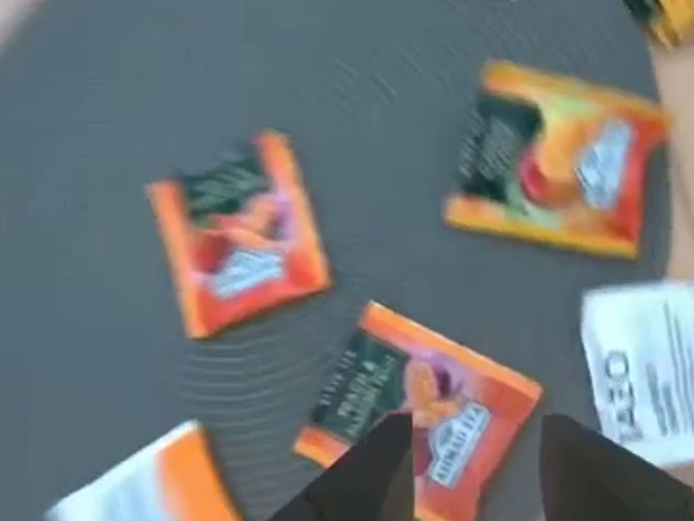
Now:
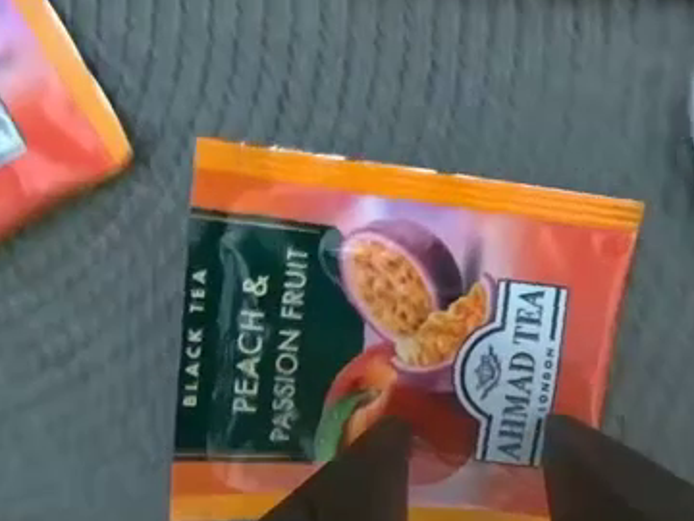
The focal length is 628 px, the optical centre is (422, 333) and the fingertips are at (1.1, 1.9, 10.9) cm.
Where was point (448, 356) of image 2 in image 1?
[433, 423]
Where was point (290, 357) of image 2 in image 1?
[369, 400]
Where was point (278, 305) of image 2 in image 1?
[375, 377]
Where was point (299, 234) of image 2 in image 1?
[394, 351]
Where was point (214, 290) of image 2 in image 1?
[353, 361]
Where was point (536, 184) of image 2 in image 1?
[496, 361]
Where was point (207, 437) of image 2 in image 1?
[323, 420]
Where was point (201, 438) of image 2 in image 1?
[320, 420]
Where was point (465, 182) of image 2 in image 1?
[468, 353]
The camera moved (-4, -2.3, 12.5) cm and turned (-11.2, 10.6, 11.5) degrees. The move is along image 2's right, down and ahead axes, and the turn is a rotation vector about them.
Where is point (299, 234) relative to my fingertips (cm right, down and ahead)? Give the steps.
Same point in image 1: (394, 351)
Lens distortion: too large to triangulate
Estimated depth ≈ 10.8 cm
Right of the camera = (x − centre x) × depth ÷ focal length = (299 − 422) × 10.8 ÷ 628 = -2.1 cm
Down from the camera = (y − centre y) × depth ÷ focal length = (234 − 333) × 10.8 ÷ 628 = -1.7 cm
From the fingertips = (right, down, depth) − fingertips = (-2.1, -1.7, 10.8) − (1.1, 1.9, 10.9) = (-3.2, -3.6, -0.1) cm
If I closed now, would that point be between the fingertips? no
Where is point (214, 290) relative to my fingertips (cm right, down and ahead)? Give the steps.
Same point in image 1: (353, 361)
Lens distortion: small, but the point shifts too little to triangulate reliably
Estimated depth ≈ 10.9 cm
Right of the camera = (x − centre x) × depth ÷ focal length = (214 − 422) × 10.9 ÷ 628 = -3.6 cm
Down from the camera = (y − centre y) × depth ÷ focal length = (290 − 333) × 10.9 ÷ 628 = -0.7 cm
From the fingertips = (right, down, depth) − fingertips = (-3.6, -0.7, 10.9) − (1.1, 1.9, 10.9) = (-4.7, -2.6, 0.0) cm
If I closed now, would that point be between the fingertips? no
